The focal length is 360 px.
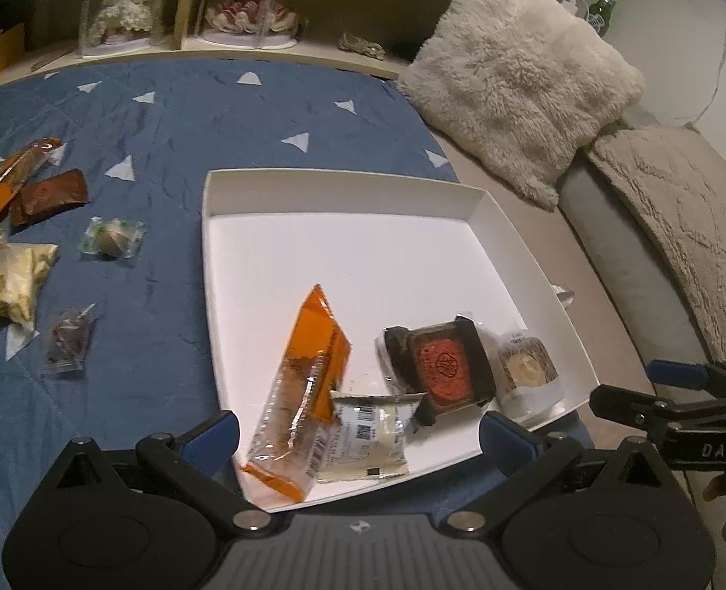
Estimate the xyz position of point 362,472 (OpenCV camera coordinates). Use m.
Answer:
(0.000, 0.116, 0.218)

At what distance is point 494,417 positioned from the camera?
127mm

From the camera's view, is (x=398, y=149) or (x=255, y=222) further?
(x=398, y=149)

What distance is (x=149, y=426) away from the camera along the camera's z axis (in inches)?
7.75

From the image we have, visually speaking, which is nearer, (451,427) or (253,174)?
(451,427)

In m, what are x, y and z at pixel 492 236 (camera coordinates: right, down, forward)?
(0.154, -0.072, 0.413)

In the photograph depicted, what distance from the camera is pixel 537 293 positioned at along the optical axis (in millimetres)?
359

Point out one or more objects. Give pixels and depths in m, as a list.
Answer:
- candy [111, 236]: 0.248 m

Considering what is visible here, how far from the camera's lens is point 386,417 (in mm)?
217

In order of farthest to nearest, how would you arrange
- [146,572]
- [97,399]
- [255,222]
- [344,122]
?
[344,122] > [255,222] > [97,399] > [146,572]

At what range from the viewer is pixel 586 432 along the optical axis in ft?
1.014

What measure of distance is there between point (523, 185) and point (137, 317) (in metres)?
0.585

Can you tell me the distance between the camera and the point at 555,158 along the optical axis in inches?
20.84

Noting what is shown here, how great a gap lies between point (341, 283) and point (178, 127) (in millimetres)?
280

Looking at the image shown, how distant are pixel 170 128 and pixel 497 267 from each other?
0.419 metres

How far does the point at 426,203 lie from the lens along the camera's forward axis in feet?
1.328

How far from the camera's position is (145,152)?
322 mm

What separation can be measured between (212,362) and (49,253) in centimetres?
17.9
